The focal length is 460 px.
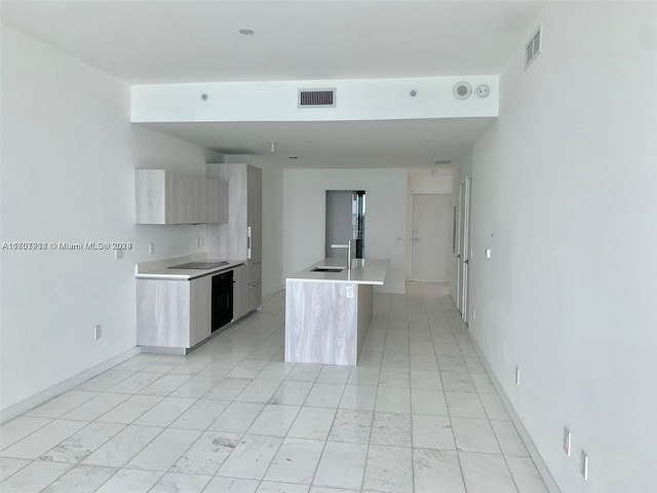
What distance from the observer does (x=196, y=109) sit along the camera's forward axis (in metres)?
4.66

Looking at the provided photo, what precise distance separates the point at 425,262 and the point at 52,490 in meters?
9.30

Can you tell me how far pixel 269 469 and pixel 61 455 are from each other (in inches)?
50.9

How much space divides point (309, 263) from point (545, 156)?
23.2 ft

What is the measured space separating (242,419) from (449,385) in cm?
185

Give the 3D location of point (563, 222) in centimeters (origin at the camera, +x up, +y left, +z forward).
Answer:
(12, -119, 236)

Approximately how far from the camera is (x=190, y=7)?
287 centimetres

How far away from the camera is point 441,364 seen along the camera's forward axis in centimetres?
475

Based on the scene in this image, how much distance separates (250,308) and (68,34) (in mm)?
4260

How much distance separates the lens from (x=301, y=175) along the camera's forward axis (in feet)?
30.9

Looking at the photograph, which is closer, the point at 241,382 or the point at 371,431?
the point at 371,431

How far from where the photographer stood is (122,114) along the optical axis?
459 centimetres

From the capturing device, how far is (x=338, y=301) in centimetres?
473

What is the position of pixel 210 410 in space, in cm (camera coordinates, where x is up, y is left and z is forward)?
(-124, 89, 353)

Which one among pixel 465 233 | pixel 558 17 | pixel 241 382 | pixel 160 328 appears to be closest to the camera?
pixel 558 17

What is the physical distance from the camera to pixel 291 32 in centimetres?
325

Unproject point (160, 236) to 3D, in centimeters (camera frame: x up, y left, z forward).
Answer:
(11, 193, 535)

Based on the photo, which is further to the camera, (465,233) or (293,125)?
(465,233)

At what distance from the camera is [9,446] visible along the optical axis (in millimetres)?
2930

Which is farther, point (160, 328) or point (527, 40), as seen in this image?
point (160, 328)

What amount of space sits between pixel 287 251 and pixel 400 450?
6850 millimetres

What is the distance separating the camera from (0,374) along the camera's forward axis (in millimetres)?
3219

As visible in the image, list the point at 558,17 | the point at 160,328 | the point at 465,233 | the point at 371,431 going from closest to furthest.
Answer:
the point at 558,17 → the point at 371,431 → the point at 160,328 → the point at 465,233
